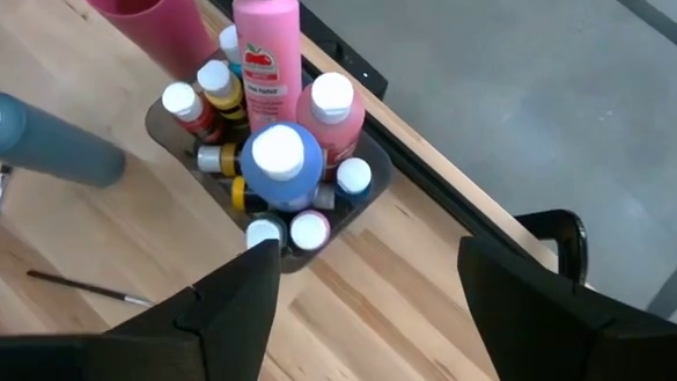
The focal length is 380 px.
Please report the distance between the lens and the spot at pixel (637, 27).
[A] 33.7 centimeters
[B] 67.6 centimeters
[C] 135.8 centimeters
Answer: C
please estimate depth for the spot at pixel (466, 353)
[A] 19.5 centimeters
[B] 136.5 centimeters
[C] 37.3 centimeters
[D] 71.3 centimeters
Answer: C
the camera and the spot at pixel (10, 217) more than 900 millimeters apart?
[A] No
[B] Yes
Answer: A
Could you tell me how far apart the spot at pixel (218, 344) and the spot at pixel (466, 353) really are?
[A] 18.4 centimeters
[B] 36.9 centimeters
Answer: B
